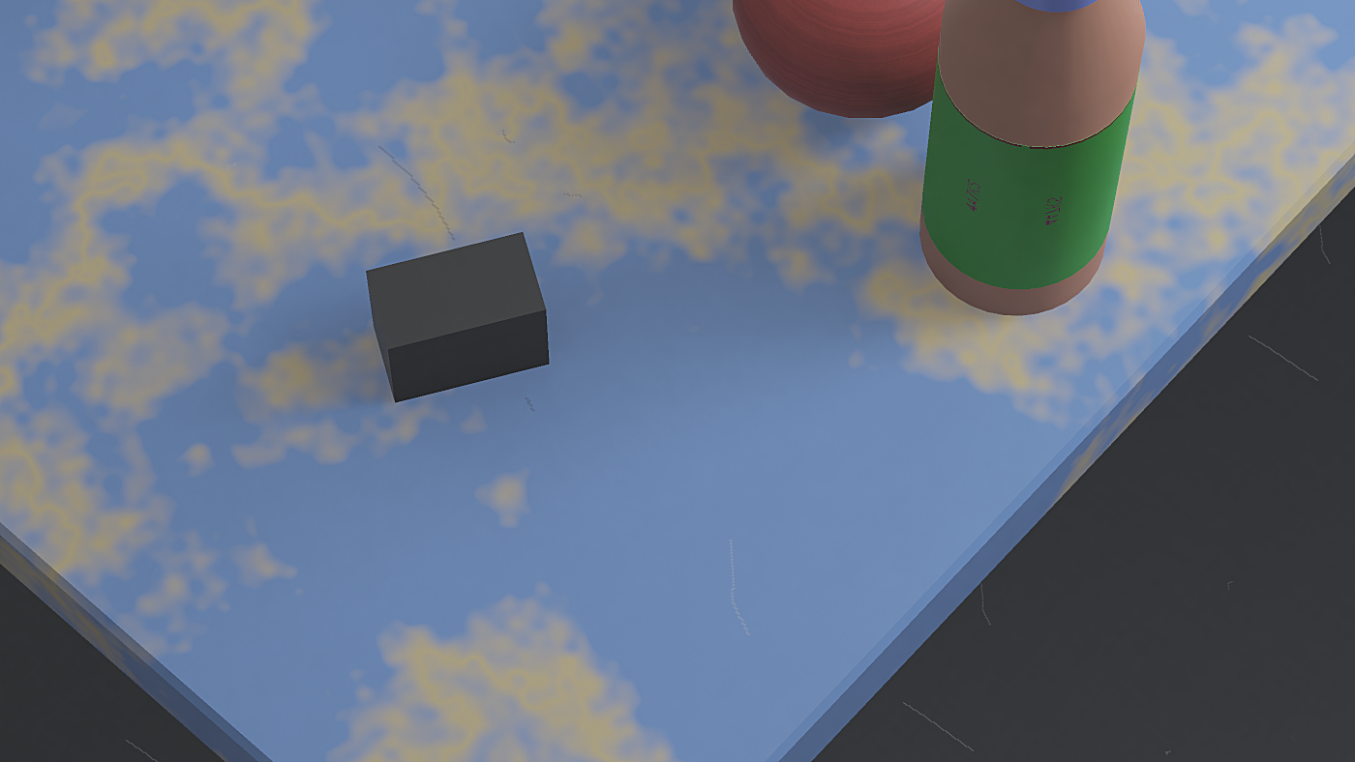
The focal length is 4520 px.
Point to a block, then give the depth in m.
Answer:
(459,316), 1.093 m

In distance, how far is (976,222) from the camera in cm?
108.9

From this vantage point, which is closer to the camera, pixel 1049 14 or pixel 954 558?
pixel 1049 14

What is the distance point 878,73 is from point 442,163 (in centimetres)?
11.7

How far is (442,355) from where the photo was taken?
110.0cm

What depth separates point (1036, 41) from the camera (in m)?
1.017

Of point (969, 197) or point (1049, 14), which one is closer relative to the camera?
point (1049, 14)

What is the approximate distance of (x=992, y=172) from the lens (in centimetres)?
106.3

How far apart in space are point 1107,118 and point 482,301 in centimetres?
16.0

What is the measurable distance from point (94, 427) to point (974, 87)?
0.239 metres

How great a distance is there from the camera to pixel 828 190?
1.142m

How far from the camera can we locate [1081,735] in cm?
207.6

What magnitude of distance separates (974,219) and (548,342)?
0.113 meters

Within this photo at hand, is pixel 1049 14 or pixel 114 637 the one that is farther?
pixel 114 637

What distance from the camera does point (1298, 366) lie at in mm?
2156

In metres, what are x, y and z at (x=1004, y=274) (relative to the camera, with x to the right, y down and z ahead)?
(0.080, -0.026, 1.107)

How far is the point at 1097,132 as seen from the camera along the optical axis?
1.048 m

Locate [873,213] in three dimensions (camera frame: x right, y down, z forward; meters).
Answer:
(0.049, -0.042, 1.139)
